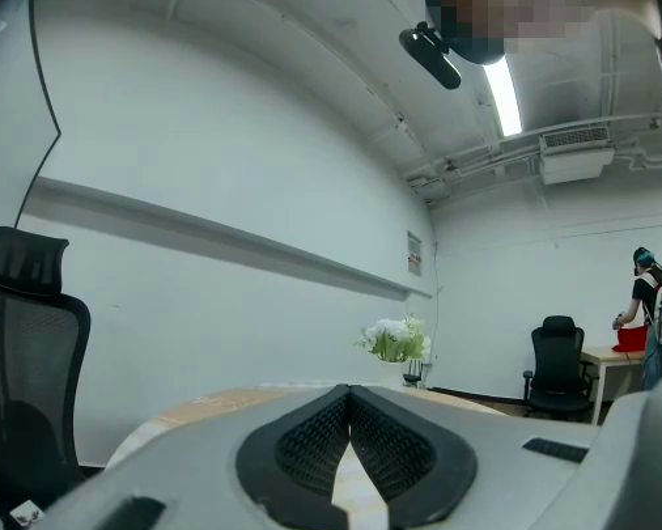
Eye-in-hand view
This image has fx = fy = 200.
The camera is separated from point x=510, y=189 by 2.14 m.
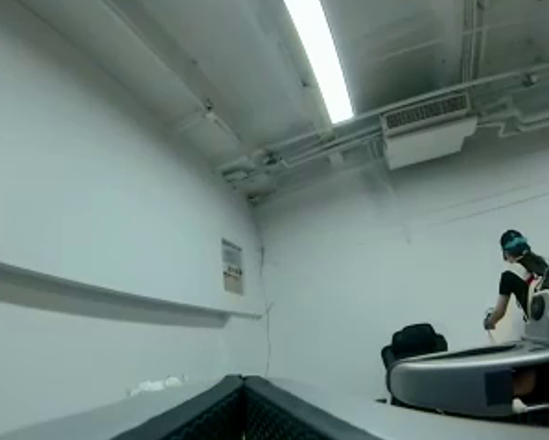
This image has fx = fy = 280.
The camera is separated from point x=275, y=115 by 2.78 m.
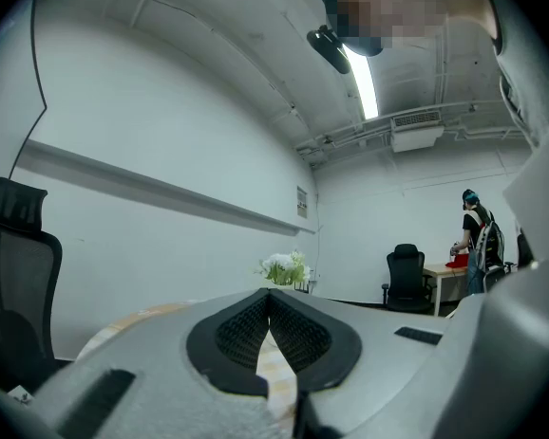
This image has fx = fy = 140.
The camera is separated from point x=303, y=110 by 2.01 m.
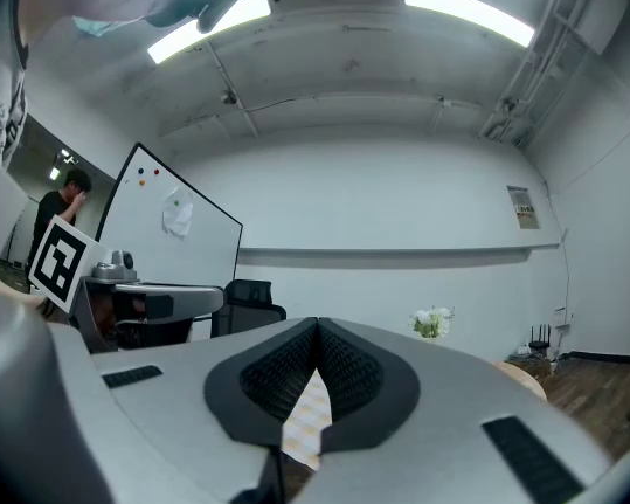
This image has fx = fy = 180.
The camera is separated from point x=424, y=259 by 1.50 m.
